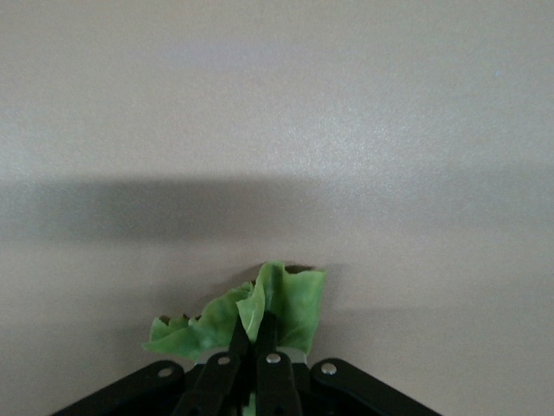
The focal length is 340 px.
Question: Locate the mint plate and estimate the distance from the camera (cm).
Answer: Not in this picture.

Question: Locate a leaf and estimate the distance from the camera (cm).
Answer: (x=260, y=316), 14 cm

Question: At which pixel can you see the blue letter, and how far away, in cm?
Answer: No blue letter visible.

